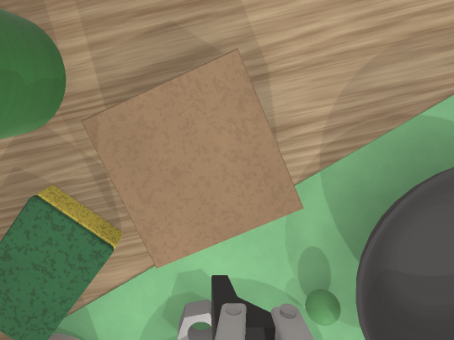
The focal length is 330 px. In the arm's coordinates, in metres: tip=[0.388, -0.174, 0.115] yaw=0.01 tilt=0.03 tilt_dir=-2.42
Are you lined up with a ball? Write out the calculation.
Ball: at (323, 307)
Going straight down, the gripper lands at: (144, 210)
Gap right in the image ≈ 0.122 m
Gap up in the image ≈ -0.082 m
Image right, in the arm's axes = (cos(yaw), sin(yaw)) = (cos(0.01), sin(0.01)) = (1.000, 0.010)
Image up, in the arm's axes = (-sin(yaw), cos(yaw)) = (-0.010, 1.000)
Move = gap right · image right + gap up · image up = 0.122 · (1.000, 0.010) + (-0.082) · (-0.010, 1.000) = (0.123, -0.081) m
Goal = tip + move = (0.388, -0.174) + (0.123, -0.081) = (0.511, -0.255) m
Distance to move = √(0.123² + (-0.081)²) = 0.147 m
Lined up (within 0.02 m)? 0.147 ≥ 0.02, so no
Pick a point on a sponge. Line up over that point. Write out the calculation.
Sponge: at (45, 265)
Going straight down, the gripper lands at: (144, 210)
Gap right in the image ≈ -0.071 m
Gap up in the image ≈ -0.048 m
Image right, in the arm's axes = (cos(yaw), sin(yaw)) = (cos(0.01), sin(0.01)) = (1.000, 0.010)
Image up, in the arm's axes = (-sin(yaw), cos(yaw)) = (-0.010, 1.000)
Move = gap right · image right + gap up · image up = -0.071 · (1.000, 0.010) + (-0.048) · (-0.010, 1.000) = (-0.071, -0.049) m
Goal = tip + move = (0.388, -0.174) + (-0.071, -0.049) = (0.317, -0.223) m
Distance to move = √((-0.071)² + (-0.049)²) = 0.086 m
Lined up to begin with (within 0.02 m)? 0.086 ≥ 0.02, so no
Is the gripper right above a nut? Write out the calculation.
Nut: at (194, 335)
Going straight down, the gripper lands at: (144, 210)
Gap right in the image ≈ 0.029 m
Gap up in the image ≈ -0.119 m
Image right, in the arm's axes = (cos(yaw), sin(yaw)) = (cos(0.01), sin(0.01)) = (1.000, 0.010)
Image up, in the arm's axes = (-sin(yaw), cos(yaw)) = (-0.010, 1.000)
Move = gap right · image right + gap up · image up = 0.029 · (1.000, 0.010) + (-0.119) · (-0.010, 1.000) = (0.030, -0.119) m
Goal = tip + move = (0.388, -0.174) + (0.030, -0.119) = (0.418, -0.293) m
Distance to move = √(0.030² + (-0.119)²) = 0.123 m
Lined up (within 0.02 m)? 0.123 ≥ 0.02, so no
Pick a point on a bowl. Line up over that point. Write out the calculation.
Bowl: at (419, 271)
Going straight down, the gripper lands at: (144, 210)
Gap right in the image ≈ 0.200 m
Gap up in the image ≈ -0.063 m
Image right, in the arm's axes = (cos(yaw), sin(yaw)) = (cos(0.01), sin(0.01)) = (1.000, 0.010)
Image up, in the arm's axes = (-sin(yaw), cos(yaw)) = (-0.010, 1.000)
Move = gap right · image right + gap up · image up = 0.200 · (1.000, 0.010) + (-0.063) · (-0.010, 1.000) = (0.201, -0.061) m
Goal = tip + move = (0.388, -0.174) + (0.201, -0.061) = (0.589, -0.235) m
Distance to move = √(0.201² + (-0.061)²) = 0.210 m
Lined up to begin with (within 0.02 m)? 0.210 ≥ 0.02, so no
